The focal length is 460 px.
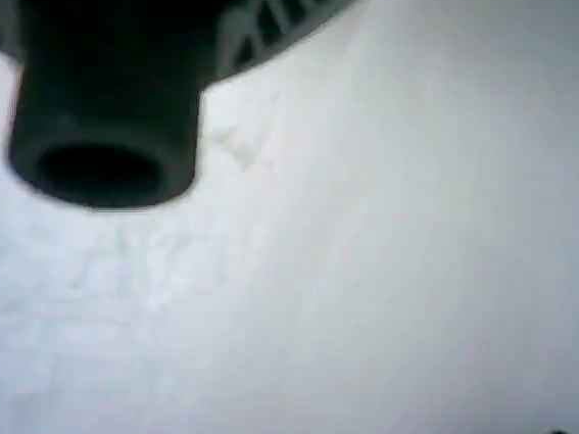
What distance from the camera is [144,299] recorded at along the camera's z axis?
0.247 metres

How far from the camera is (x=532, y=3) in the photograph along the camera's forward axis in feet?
0.748

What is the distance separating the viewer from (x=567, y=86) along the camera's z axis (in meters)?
0.236

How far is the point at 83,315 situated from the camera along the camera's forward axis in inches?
9.72

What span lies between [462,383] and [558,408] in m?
0.062

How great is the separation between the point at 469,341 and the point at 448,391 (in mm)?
32

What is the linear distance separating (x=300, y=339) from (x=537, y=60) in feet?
0.632

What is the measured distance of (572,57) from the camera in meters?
0.233

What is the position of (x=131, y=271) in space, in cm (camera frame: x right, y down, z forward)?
(-8.2, 2.8, 24.4)

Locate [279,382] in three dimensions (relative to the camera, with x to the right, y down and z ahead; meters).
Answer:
(-0.006, 0.092, 0.257)

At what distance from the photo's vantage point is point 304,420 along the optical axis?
0.262m

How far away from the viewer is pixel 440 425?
0.266 meters

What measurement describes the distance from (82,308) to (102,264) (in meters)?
0.026

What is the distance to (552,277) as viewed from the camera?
25.3cm

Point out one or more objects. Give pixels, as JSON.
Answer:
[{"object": "black sleeve", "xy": [101, 122]}]
